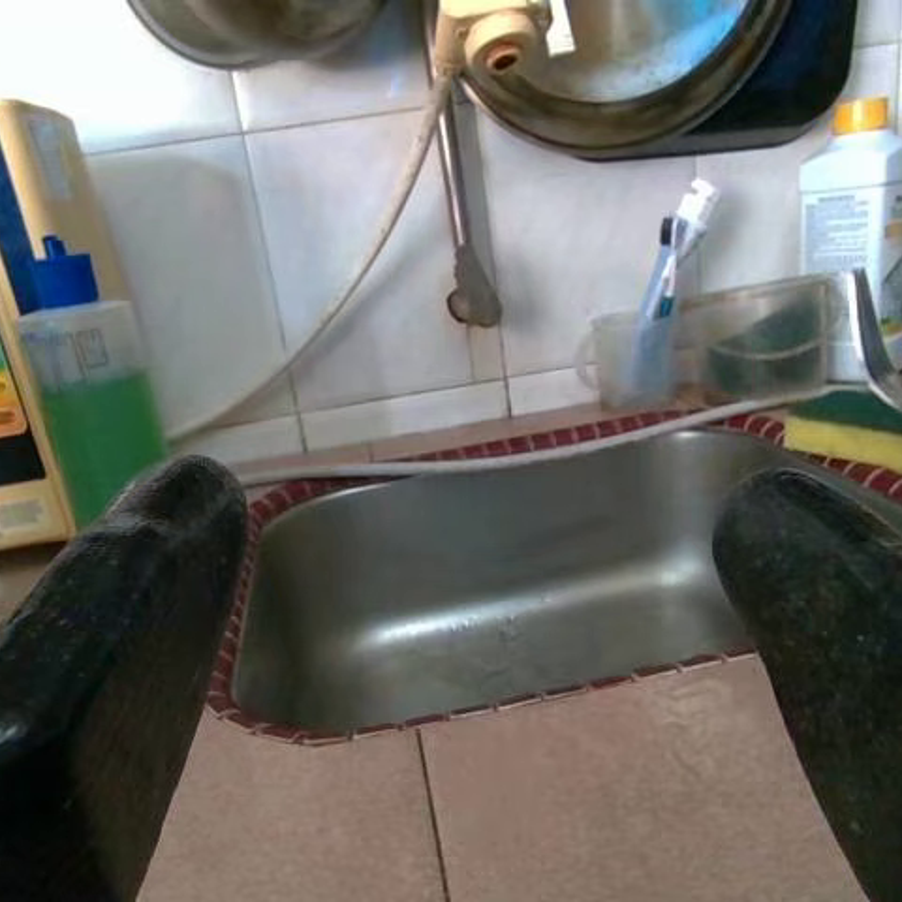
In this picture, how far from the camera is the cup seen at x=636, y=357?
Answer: 64.6 cm
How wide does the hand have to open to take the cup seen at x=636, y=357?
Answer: 8.6 cm
